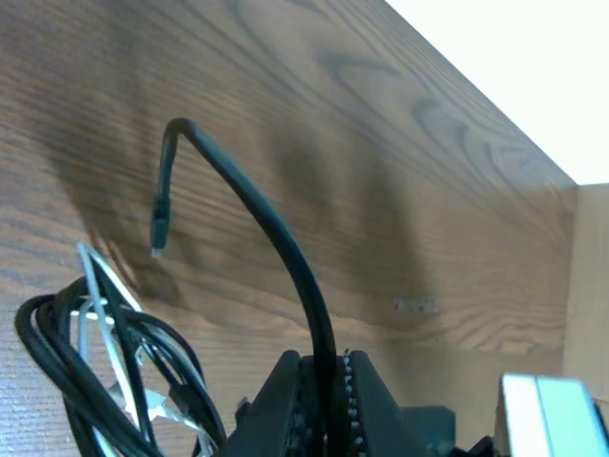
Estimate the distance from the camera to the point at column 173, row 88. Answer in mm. about 286 mm
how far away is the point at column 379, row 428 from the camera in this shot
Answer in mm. about 61 mm
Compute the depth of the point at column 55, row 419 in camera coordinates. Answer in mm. about 244 mm
